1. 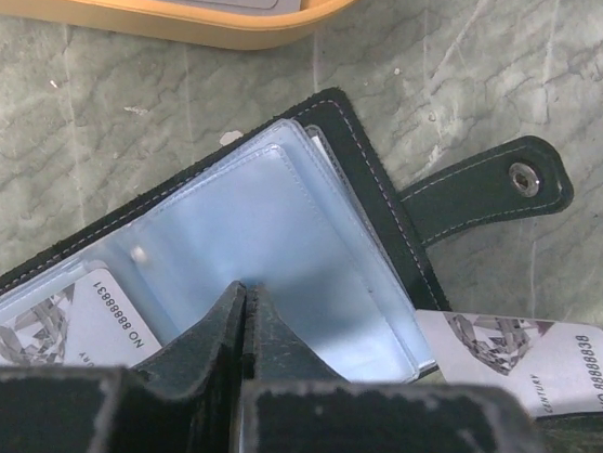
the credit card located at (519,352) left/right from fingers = 8cm to the right
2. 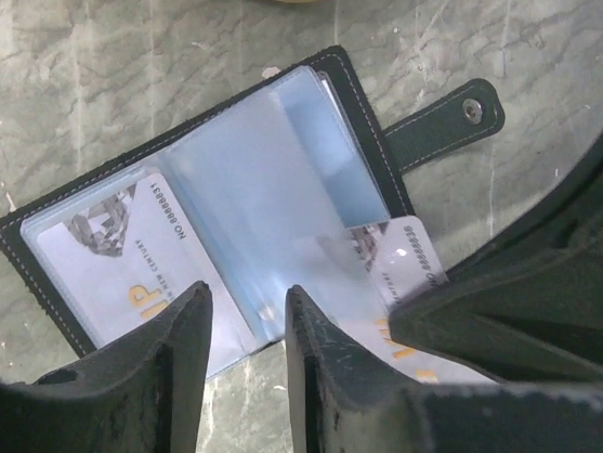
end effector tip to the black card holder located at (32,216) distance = 9cm
